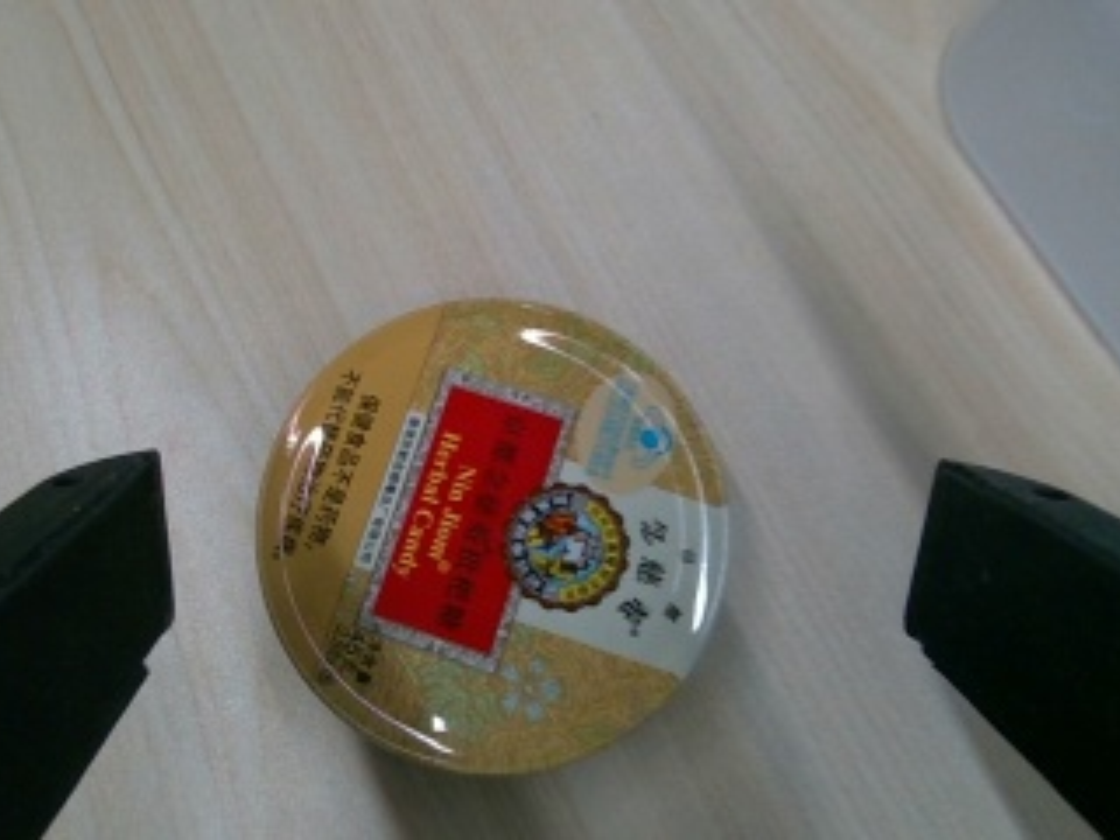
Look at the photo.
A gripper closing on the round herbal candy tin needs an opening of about 6.7 centimeters.
